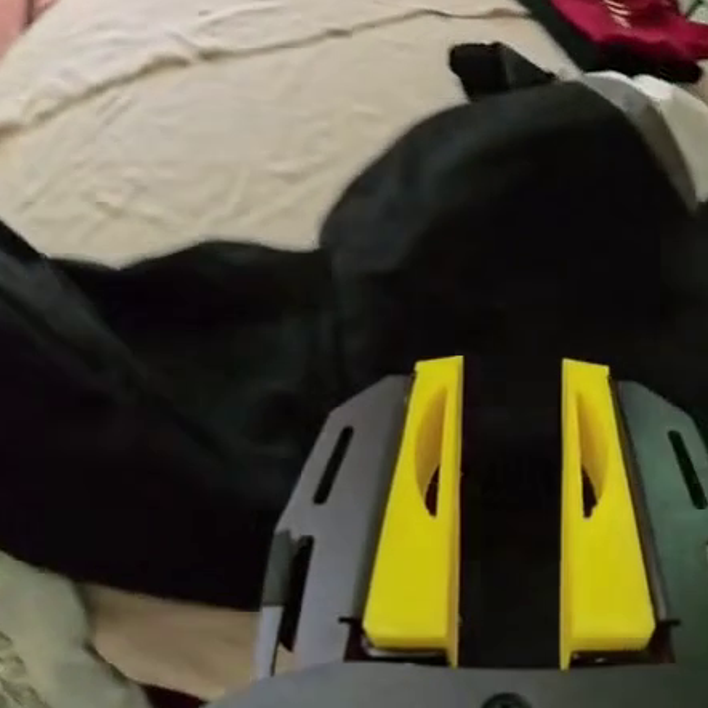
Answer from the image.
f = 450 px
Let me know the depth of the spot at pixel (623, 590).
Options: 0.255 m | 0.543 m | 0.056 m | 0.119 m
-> 0.056 m
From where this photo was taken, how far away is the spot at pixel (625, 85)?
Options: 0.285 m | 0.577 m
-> 0.285 m
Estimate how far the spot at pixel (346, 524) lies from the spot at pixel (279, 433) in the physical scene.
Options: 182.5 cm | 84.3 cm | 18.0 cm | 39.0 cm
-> 18.0 cm
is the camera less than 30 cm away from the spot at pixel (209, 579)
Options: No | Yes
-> Yes
